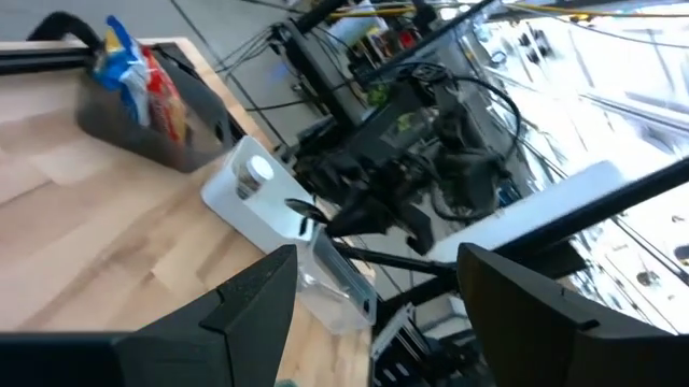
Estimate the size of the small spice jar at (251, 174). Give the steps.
Real size ≈ 6.3 cm
Edges: (237, 188), (266, 161)
Size in the image = √((266 − 237)² + (188 − 161)²) = 40 px
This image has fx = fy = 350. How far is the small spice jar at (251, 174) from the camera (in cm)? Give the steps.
Distance from the camera = focal length × real size ÷ size in the image = 350 × 6.3 ÷ 40 = 55.1 cm
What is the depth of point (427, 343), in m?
0.976
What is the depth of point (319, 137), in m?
1.191
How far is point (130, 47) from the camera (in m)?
0.432
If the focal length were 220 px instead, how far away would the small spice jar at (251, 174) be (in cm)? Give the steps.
Distance from the camera = focal length × real size ÷ size in the image = 220 × 6.3 ÷ 40 = 34.6 cm
